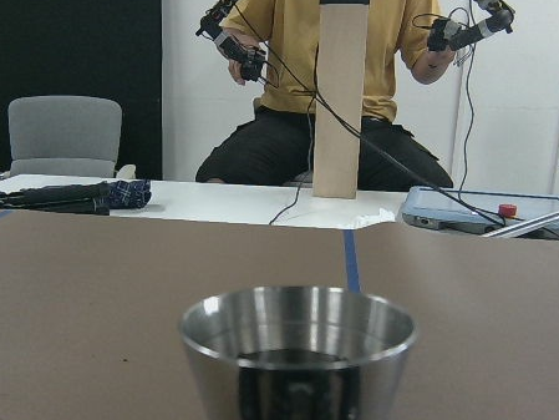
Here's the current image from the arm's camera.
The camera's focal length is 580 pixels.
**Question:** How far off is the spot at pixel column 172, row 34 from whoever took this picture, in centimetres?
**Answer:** 243.5 centimetres

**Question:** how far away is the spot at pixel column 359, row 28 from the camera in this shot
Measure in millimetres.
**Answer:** 1170 millimetres

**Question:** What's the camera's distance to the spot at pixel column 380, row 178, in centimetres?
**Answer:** 147.8 centimetres

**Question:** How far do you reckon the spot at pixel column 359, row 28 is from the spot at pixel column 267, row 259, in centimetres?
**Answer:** 76.8 centimetres

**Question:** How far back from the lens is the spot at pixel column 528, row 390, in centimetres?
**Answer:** 34.1 centimetres

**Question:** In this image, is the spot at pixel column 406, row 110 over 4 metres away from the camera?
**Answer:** Nope

